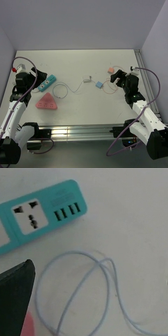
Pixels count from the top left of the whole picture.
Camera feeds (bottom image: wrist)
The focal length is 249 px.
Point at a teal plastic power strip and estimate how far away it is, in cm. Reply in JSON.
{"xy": [14, 222], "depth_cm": 27.0}
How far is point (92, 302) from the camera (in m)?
0.359
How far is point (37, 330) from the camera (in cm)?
30.6
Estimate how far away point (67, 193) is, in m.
0.314
